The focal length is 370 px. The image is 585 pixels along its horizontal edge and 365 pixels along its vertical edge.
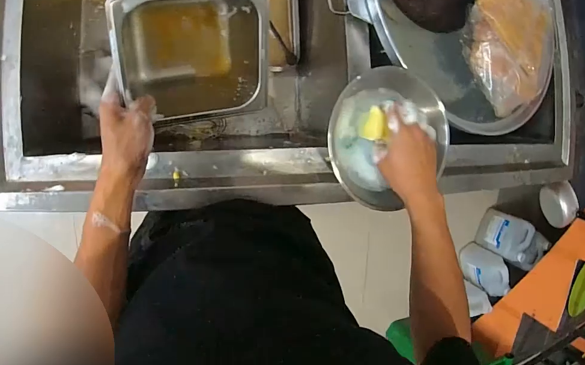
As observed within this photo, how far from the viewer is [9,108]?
1.377 ft

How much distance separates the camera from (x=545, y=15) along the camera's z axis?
0.567m

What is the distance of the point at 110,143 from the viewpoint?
0.351m

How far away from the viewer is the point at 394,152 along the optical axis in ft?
1.510

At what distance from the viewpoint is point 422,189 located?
445 millimetres

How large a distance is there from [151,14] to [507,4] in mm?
621

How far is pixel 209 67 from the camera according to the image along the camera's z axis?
0.472 m

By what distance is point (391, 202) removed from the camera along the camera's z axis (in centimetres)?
51.3

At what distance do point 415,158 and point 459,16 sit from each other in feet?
1.426

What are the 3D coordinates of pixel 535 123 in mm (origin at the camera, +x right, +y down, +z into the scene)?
(567, -120, 706)

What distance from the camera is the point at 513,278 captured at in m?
1.375

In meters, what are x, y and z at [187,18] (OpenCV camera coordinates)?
(-0.133, -0.217, 0.437)

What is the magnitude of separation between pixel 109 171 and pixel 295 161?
275 millimetres

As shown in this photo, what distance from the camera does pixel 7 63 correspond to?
0.405 m

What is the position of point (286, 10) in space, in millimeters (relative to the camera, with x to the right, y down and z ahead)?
(-3, -361, 722)

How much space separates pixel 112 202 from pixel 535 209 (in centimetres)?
158.5
